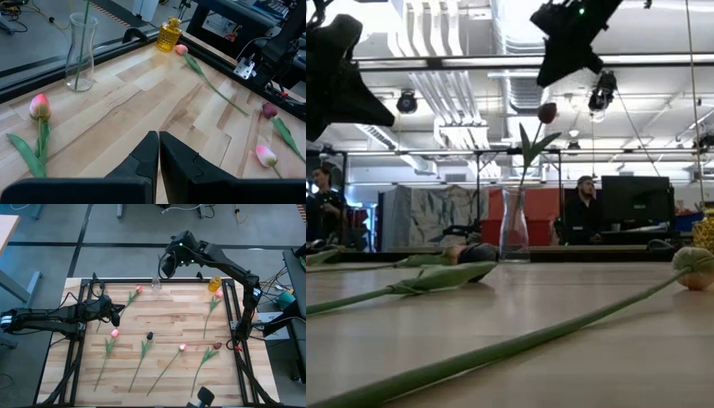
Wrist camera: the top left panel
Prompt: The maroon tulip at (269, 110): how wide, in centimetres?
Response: 4.1 centimetres

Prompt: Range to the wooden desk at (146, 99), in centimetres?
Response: 43.3 centimetres

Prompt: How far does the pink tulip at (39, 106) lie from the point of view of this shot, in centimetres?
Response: 29.8 centimetres

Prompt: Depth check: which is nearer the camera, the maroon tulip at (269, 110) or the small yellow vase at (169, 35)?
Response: the maroon tulip

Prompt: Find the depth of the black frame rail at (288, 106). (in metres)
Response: 0.581 metres

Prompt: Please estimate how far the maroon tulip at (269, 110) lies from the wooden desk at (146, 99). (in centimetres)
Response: 35.7 centimetres

